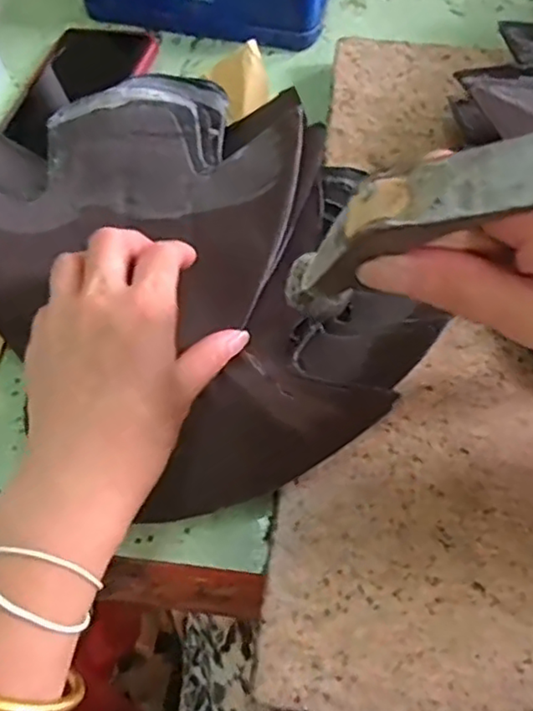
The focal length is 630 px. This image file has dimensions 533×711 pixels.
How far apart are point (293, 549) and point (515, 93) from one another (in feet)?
0.860

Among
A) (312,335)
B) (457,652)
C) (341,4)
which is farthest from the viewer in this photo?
(341,4)

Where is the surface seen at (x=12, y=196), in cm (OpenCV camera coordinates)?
(-14.2, -8.8, 34.4)

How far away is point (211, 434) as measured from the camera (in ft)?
1.001

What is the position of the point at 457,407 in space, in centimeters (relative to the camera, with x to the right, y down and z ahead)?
(9.4, 2.6, 31.1)

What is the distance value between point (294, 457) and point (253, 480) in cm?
2.2

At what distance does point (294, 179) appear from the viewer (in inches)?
12.52

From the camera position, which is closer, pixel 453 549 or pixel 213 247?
pixel 453 549

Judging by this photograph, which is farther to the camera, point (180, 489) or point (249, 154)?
point (249, 154)

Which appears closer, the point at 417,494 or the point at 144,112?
the point at 417,494

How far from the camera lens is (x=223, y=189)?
332mm

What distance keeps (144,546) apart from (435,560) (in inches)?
5.40

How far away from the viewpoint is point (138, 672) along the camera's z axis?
0.886m

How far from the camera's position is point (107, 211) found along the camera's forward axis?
0.339 m

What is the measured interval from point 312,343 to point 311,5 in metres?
0.248

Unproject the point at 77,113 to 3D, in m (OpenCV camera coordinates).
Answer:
(-0.108, -0.139, 0.353)

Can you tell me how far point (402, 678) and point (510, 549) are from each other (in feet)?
0.243

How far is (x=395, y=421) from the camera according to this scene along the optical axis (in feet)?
1.012

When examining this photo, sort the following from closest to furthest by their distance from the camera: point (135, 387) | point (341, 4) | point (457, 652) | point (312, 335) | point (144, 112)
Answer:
point (135, 387)
point (457, 652)
point (312, 335)
point (144, 112)
point (341, 4)

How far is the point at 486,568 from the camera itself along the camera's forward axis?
0.924 ft

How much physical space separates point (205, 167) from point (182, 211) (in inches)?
1.10

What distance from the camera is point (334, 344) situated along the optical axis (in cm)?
30.7

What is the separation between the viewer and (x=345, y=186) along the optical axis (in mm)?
344
